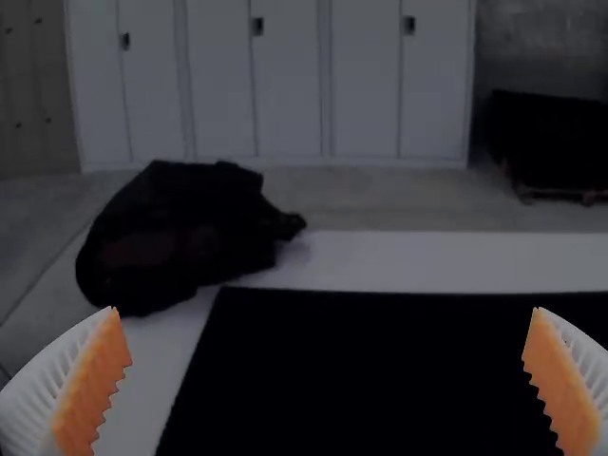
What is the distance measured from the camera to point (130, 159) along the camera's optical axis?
3661mm

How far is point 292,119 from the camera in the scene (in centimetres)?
345.8

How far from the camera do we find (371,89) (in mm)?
3332

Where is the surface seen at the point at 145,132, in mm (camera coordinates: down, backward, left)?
(-765, -3546, 1356)

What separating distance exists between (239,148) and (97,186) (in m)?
1.123

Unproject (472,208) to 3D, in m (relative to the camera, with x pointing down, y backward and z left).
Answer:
(-0.171, -3.018, -0.837)

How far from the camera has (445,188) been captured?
10.713 feet

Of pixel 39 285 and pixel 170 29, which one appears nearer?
pixel 39 285

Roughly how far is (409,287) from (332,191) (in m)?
2.307

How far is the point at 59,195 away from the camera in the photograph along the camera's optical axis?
3386 mm

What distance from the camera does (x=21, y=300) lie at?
2163 mm

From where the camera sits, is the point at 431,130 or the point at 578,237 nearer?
the point at 578,237

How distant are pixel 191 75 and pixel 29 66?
1500 millimetres

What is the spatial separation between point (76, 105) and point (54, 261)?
1542 millimetres

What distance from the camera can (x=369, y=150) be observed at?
3543 millimetres

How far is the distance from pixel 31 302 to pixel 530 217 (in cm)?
279.7

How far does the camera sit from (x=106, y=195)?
335.5cm

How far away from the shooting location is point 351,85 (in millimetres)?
3330

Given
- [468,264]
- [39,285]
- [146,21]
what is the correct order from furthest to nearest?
1. [146,21]
2. [39,285]
3. [468,264]

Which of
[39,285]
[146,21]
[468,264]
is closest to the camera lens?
[468,264]

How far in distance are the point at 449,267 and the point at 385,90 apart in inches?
99.49

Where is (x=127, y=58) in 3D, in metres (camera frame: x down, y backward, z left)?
(-1.278, -3.278, 1.456)
